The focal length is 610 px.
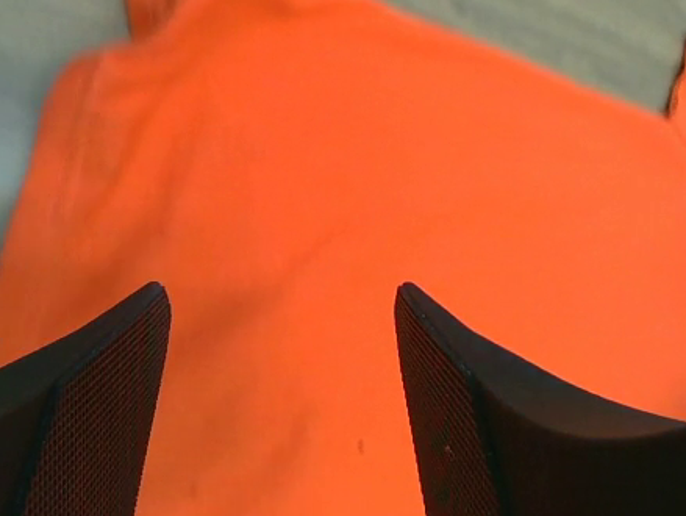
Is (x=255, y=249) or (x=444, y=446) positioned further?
(x=255, y=249)

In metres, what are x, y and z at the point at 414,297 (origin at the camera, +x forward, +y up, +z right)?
(0.136, -0.009, 0.015)

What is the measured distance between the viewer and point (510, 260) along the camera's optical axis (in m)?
0.35

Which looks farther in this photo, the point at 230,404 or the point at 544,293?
the point at 544,293

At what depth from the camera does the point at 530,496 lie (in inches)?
2.50

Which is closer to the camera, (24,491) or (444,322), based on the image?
(24,491)

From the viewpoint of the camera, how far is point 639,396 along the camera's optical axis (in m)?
0.40

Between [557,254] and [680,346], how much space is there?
0.13m

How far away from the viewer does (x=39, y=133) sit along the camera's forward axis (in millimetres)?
219

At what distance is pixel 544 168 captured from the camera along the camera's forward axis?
35.9 cm

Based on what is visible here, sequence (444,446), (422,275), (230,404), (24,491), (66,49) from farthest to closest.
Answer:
(422,275)
(230,404)
(66,49)
(444,446)
(24,491)

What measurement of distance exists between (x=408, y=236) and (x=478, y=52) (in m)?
0.11

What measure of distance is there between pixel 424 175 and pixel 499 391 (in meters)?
0.24

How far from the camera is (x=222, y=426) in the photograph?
10.23 inches

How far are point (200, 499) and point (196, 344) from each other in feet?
0.21

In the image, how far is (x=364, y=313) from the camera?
294 mm

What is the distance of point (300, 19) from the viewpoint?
0.896ft

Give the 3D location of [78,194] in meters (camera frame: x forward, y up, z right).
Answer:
(0.227, 0.024, -0.101)

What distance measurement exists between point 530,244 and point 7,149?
10.64 inches

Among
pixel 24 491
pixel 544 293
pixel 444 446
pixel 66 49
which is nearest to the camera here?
pixel 24 491

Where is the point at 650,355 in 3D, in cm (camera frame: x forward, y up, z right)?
(41.0, -6.3, 19.9)

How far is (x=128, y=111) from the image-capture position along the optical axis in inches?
9.21

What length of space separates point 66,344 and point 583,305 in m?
0.34
